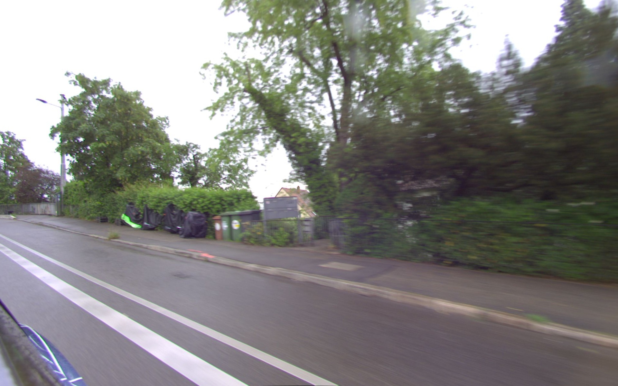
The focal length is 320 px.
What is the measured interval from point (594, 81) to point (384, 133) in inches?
120

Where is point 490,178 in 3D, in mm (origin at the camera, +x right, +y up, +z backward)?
(4189, 305, -7229)

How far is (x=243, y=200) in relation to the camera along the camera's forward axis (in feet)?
39.2

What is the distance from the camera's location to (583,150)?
5.36 meters

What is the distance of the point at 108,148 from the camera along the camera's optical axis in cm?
1783

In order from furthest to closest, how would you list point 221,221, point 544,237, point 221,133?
point 221,133 → point 221,221 → point 544,237

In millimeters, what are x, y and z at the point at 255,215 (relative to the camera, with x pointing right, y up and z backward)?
(-1572, -747, -10446)

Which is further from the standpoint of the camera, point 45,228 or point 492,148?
point 45,228

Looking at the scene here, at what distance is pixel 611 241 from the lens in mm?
5068

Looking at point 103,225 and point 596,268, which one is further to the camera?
point 103,225

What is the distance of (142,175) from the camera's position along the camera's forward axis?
18.6 metres

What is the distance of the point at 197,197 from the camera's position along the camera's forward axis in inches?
468

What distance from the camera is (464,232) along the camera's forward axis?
625cm

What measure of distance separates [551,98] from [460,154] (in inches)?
95.0

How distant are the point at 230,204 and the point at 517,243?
9.28 metres

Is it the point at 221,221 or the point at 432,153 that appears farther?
the point at 221,221

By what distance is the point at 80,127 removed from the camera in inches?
686

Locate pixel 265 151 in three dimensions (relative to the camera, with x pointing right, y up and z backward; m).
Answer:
(-1.84, 1.86, -15.07)

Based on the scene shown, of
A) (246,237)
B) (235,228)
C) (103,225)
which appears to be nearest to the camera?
(246,237)

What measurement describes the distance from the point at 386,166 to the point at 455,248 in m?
2.17

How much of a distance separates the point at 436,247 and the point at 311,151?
24.3ft

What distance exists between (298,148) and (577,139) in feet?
31.4

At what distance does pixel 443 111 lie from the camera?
220 inches
